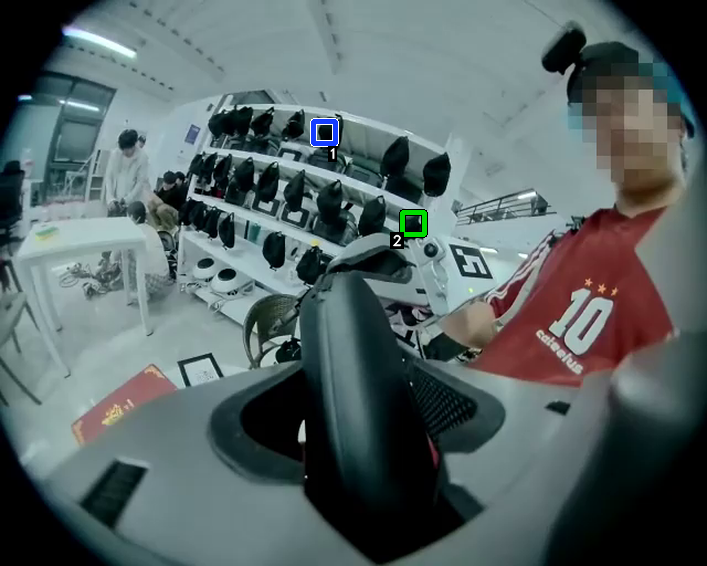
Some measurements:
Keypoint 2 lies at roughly thirty-four inches from the camera.
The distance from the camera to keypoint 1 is thirty-one inches.
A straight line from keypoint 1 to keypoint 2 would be thirty inches long.
